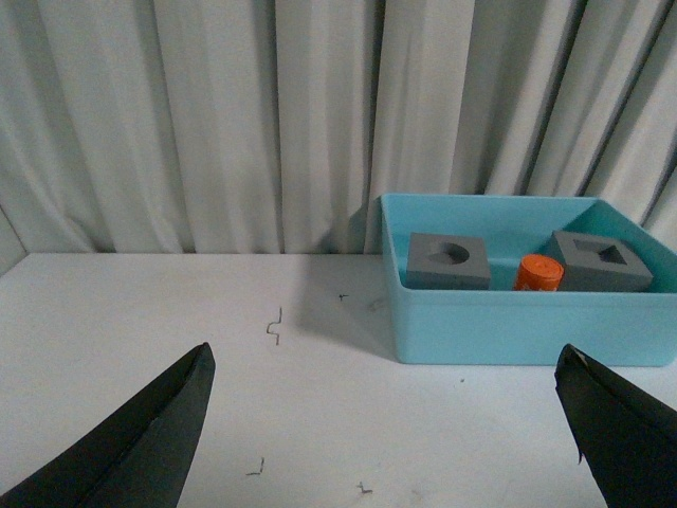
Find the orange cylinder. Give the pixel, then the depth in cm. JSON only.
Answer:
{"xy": [541, 273], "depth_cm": 44.6}

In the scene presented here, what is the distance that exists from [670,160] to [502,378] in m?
0.414

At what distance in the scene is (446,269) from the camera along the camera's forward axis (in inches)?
18.09

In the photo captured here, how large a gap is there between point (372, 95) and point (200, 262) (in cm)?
33.7

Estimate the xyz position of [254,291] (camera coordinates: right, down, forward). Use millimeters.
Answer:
(-112, 42, 564)

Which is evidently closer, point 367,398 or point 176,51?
point 367,398

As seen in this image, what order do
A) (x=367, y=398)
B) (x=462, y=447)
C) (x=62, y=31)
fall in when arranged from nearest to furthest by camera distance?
(x=462, y=447)
(x=367, y=398)
(x=62, y=31)

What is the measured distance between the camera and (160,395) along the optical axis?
0.079m

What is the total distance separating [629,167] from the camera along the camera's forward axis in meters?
0.576

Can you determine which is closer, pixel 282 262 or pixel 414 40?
pixel 414 40

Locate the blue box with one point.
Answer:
[529, 329]

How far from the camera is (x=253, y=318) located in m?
0.518

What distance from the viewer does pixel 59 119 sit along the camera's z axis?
53.8 cm

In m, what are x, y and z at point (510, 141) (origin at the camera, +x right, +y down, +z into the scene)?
(0.225, -0.155, 0.549)

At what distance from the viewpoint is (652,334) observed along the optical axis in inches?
16.72

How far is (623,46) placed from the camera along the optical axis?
18.88 inches

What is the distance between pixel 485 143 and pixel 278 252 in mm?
333

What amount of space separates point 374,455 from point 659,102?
54.1 cm

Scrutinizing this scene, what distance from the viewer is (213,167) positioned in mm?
563
